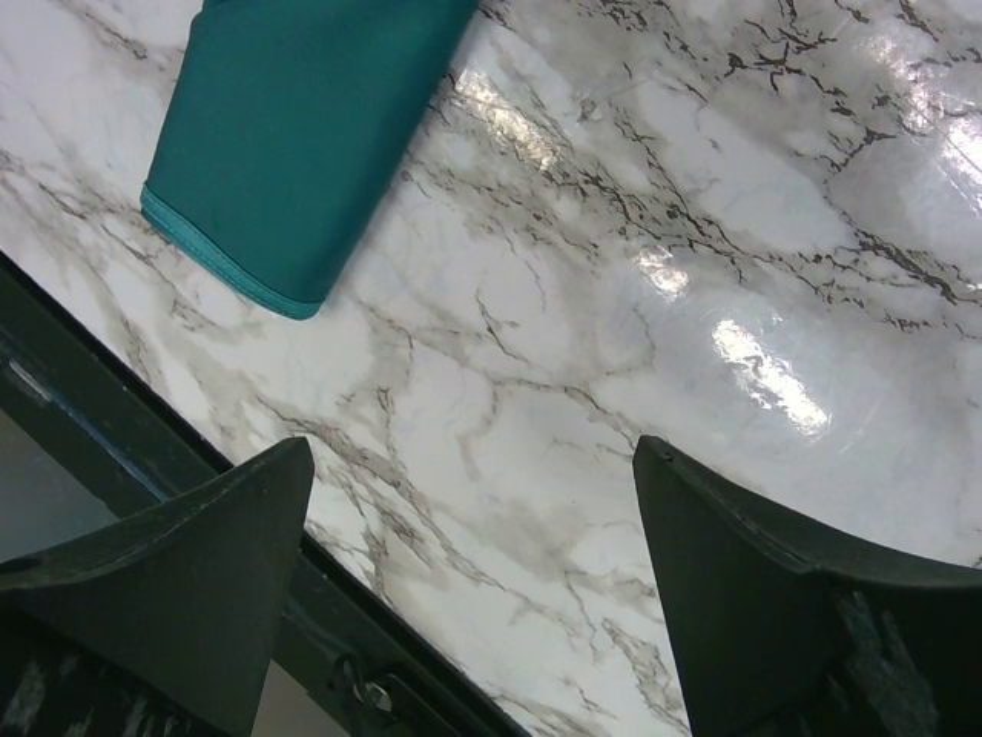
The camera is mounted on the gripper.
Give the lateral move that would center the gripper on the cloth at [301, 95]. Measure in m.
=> left by 0.057
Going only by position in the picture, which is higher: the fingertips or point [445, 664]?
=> the fingertips
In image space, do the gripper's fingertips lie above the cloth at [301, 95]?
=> no
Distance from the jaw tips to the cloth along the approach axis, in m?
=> 0.117
